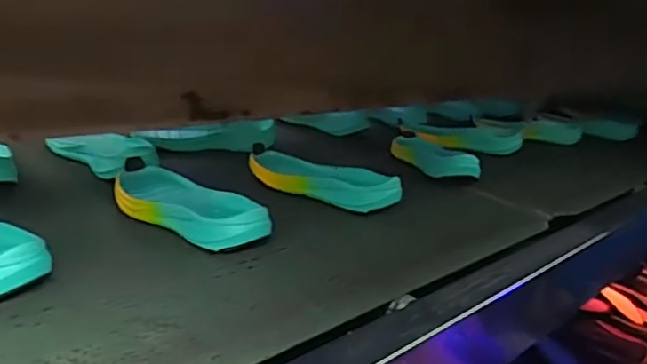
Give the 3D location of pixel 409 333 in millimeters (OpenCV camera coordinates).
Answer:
(67, 118, 458)

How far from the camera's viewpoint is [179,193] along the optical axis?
2.211ft

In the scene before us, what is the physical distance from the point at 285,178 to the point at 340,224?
0.403ft

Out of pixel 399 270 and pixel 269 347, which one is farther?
pixel 399 270

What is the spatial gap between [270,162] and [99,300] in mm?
370

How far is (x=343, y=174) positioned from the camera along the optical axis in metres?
0.75

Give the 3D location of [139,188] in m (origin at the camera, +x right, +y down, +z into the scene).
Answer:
(-0.213, 0.008, 0.682)

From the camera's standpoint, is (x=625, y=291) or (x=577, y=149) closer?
(x=577, y=149)

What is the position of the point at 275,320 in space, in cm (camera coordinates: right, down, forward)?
(-3.8, 11.0, 46.5)

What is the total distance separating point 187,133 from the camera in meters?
0.94

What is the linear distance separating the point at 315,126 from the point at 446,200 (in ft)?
1.40

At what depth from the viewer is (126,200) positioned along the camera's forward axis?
2.060 ft

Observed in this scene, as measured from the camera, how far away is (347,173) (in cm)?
74.6

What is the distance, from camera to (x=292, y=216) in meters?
0.69

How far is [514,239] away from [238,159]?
38.8 centimetres

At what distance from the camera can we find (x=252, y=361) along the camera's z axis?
40.9cm

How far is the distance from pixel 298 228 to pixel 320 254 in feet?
0.23

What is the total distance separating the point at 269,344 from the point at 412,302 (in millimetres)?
154

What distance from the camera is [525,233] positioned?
68.5 cm

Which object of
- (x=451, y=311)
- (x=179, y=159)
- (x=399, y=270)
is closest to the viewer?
(x=451, y=311)

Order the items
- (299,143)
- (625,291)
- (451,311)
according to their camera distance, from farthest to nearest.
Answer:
(625,291) > (299,143) > (451,311)

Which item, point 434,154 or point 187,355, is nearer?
point 187,355

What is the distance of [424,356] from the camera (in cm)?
79.4
